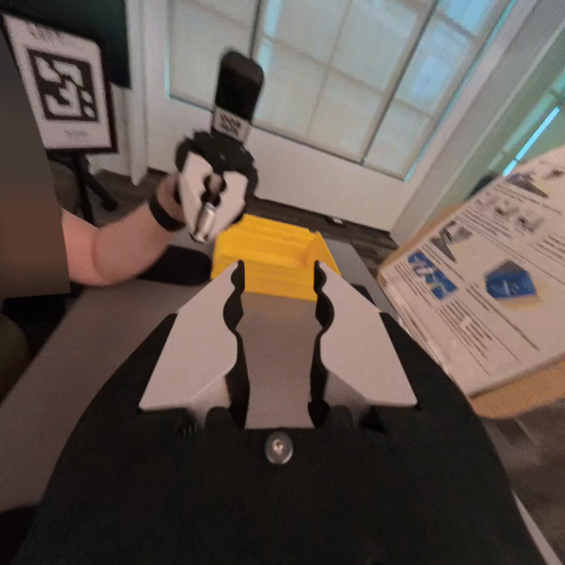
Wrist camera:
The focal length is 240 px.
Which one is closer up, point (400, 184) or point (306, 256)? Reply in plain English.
It looks like point (306, 256) is nearer.
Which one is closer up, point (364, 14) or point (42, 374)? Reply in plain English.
It looks like point (42, 374) is nearer.
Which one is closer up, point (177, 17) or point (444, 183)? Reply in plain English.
It looks like point (177, 17) is nearer.
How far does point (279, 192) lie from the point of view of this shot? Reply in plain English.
It's about 3.02 m away.
